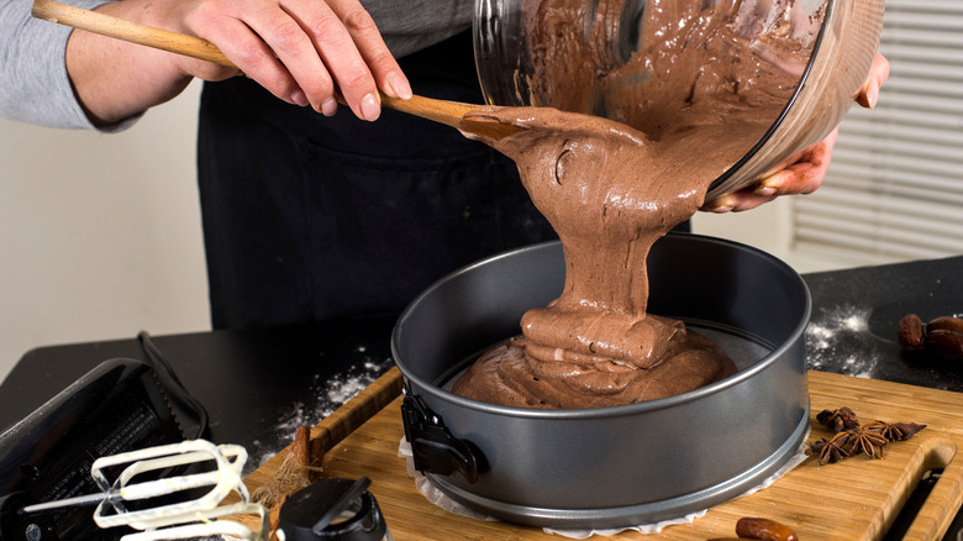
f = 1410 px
how long the star anise pod at x=895, y=430 is? Reply in plain English.
Answer:
Maybe 3.0 centimeters.
How wide must the gripper open to fit around the pan clasp lever? Reply in plain English.
Answer:
Close to 2.4 centimeters.
How far into the scene is the pan clasp lever, counting from the camera? Reply in plain English.
Answer:
Maybe 74.9 centimeters.
Please tell me the depth of the star anise pod at x=895, y=430 as seen from the camera. Reply in plain English.
Answer:
Estimated at 77.5 centimeters.
